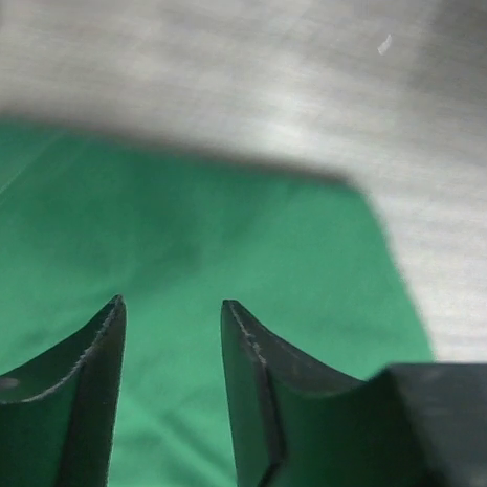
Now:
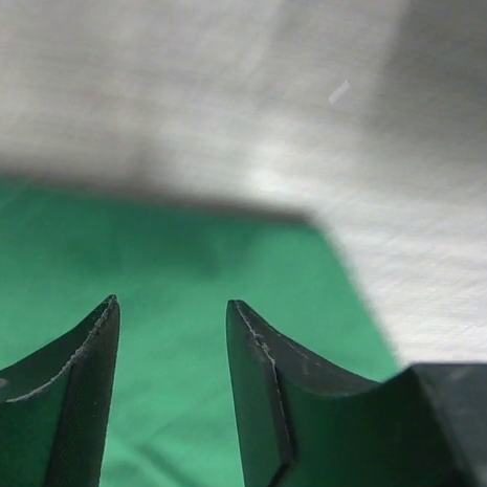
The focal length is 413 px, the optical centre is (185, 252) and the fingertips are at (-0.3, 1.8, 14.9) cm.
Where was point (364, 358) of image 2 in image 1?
[392, 333]
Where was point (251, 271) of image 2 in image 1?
[283, 234]
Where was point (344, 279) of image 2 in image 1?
[379, 247]
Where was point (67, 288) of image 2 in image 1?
[95, 247]
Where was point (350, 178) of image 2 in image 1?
[391, 139]
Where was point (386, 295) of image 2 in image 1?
[421, 266]
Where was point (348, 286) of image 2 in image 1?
[382, 255]
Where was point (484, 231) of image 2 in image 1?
out of view
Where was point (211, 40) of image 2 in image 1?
out of view
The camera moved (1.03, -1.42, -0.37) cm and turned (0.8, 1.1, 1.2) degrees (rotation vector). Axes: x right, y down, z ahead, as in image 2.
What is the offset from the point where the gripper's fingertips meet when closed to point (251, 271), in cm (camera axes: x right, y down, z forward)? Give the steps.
Same point in image 1: (283, 234)
Lens distortion: small
With the camera's turn undone = (283, 234) rotated by (-0.8, -1.1, -1.2) degrees = (274, 238)
Parallax in y = 238 - 271 = -33 px
Pixels from centre = 238 - 252 = -14 px
Depth = (focal length * move down - pixels from centre * move ahead) / parallax = (413 * (-1.42) - (-14) * (-0.37)) / (-33) = (-586.46 - 5.18) / (-33) = -591.64 / (-33) = 17.9 cm
Right of the camera = (x - centre x) * depth / focal length = (251 - 185) * 17.9 / 413 = 2.9 cm
Down from the camera = (y - centre y) * depth / focal length = (271 - 252) * 17.9 / 413 = 0.8 cm
Offset = (right, down, depth) - fingertips = (2.9, 0.8, 17.9) - (-0.3, 1.8, 14.9) = (3.2, -1.0, 3.0) cm
Would closing now pinch that exact spot? no
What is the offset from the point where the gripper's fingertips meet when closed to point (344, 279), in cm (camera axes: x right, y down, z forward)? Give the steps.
Same point in image 1: (379, 247)
Lens distortion: small
With the camera's turn undone = (379, 247) rotated by (-0.8, -1.1, -1.2) degrees = (369, 249)
Parallax in y = 249 - 279 = -30 px
Pixels from centre = 249 - 252 = -3 px
Depth = (focal length * move down - pixels from centre * move ahead) / parallax = (413 * (-1.42) - (-3) * (-0.37)) / (-30) = (-586.46 - 1.11) / (-30) = -587.57 / (-30) = 19.6 cm
Right of the camera = (x - centre x) * depth / focal length = (344 - 185) * 19.6 / 413 = 7.5 cm
Down from the camera = (y - centre y) * depth / focal length = (279 - 252) * 19.6 / 413 = 1.3 cm
Offset = (right, down, depth) - fingertips = (7.5, 1.3, 19.6) - (-0.3, 1.8, 14.9) = (7.8, -0.5, 4.7) cm
Would closing now pinch that exact spot? no
